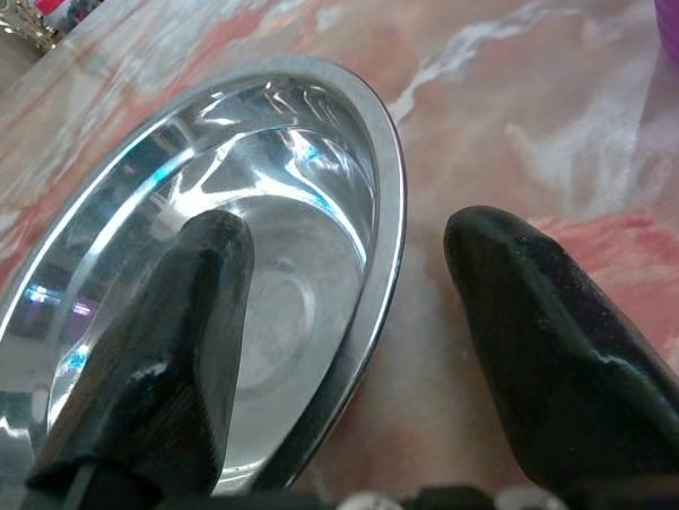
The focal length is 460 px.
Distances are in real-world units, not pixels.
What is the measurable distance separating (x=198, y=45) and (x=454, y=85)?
0.859ft

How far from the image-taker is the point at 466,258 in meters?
0.092

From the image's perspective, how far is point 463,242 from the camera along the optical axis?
92 millimetres

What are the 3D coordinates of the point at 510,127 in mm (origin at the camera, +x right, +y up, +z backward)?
(52, 39, -137)

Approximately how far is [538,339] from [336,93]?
0.080 m

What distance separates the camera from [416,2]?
20.5cm

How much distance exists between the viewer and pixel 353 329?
0.247 feet

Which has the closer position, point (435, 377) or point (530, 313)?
point (530, 313)

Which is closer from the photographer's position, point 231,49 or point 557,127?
point 557,127

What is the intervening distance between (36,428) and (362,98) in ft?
0.441

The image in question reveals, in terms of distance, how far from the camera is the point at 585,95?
0.128 metres

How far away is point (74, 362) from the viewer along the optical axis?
0.504 feet

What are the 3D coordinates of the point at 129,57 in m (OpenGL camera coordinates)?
(-0.208, 0.196, -0.439)

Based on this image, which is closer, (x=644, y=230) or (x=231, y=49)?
(x=644, y=230)

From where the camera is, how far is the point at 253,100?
0.145 m

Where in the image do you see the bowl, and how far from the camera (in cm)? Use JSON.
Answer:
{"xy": [293, 290], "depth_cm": 13.9}

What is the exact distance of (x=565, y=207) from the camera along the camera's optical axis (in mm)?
114
